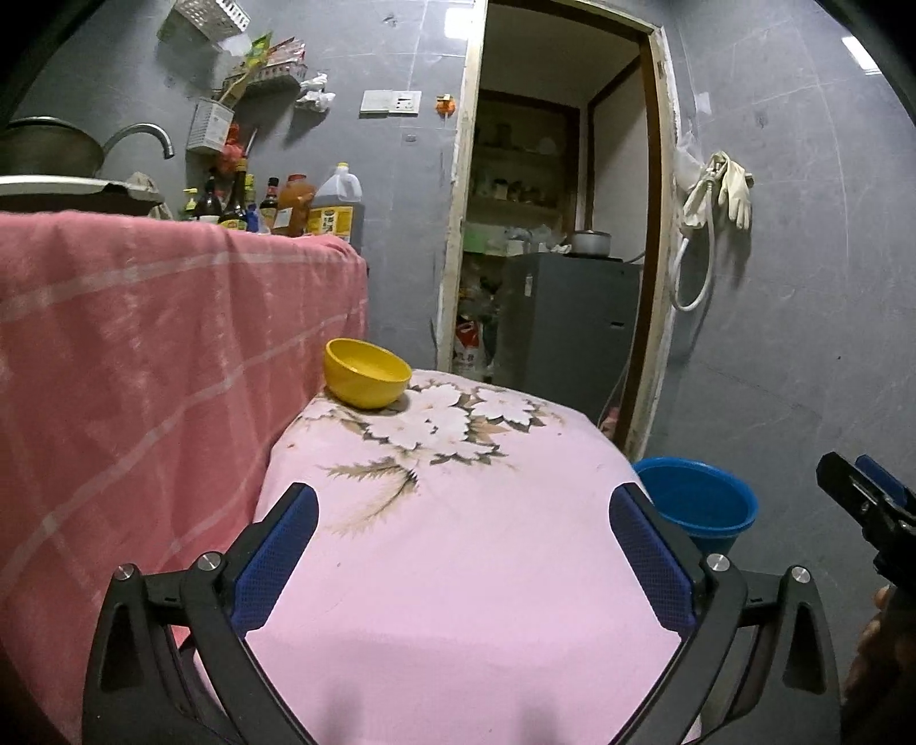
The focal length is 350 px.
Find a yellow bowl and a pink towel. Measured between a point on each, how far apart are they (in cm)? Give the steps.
Yellow bowl: at (354, 384), depth ≈ 46.2 cm
Pink towel: at (160, 353), depth ≈ 17.0 cm
Difference in the image plane ≈ 5.9 cm
Depth difference = 46.2 − 17.0 = 29.2 cm
Distance = √(difference in the image plane² + depth difference²) = √(5.9² + 29.2²) = 29.8 cm
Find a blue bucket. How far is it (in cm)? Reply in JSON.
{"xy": [714, 505], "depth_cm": 54.5}
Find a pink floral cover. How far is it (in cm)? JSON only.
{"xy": [462, 598], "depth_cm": 21.7}
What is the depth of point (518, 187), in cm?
202.3
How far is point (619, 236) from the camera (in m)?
1.57
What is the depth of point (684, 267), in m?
0.95
